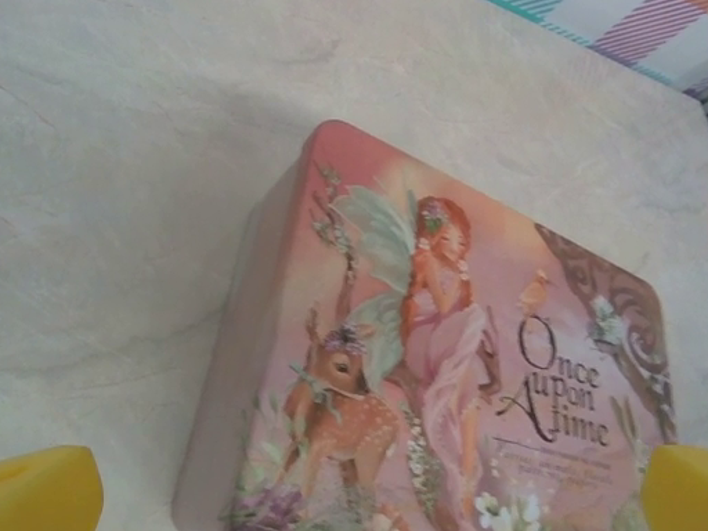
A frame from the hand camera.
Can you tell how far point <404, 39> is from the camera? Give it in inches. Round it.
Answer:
17 inches.
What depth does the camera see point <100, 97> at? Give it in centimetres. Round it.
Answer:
28 centimetres.
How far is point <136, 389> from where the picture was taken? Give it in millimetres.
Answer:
243 millimetres.
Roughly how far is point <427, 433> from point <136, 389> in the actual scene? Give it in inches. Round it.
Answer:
5 inches.
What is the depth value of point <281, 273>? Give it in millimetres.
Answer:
204 millimetres.
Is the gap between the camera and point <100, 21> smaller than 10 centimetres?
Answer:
Nope.
